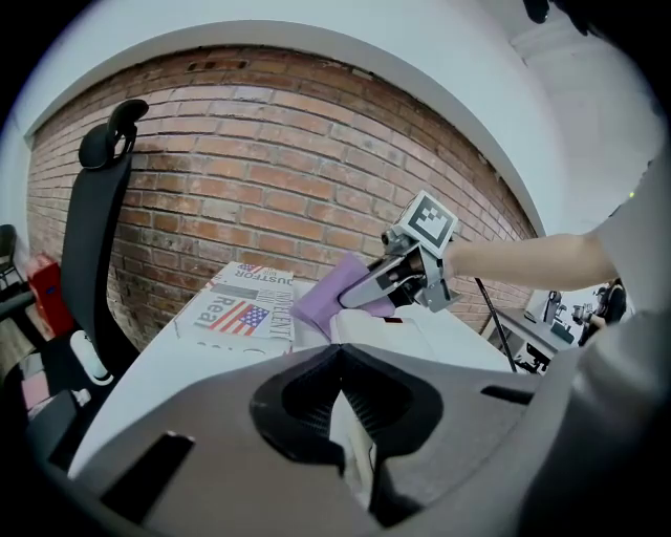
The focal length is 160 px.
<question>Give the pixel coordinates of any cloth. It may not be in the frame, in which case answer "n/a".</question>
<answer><326, 300></answer>
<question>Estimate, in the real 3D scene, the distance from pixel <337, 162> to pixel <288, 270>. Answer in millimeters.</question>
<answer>343</answer>
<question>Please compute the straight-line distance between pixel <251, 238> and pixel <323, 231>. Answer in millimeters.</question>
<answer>208</answer>
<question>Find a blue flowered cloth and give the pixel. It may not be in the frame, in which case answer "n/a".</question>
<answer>n/a</answer>
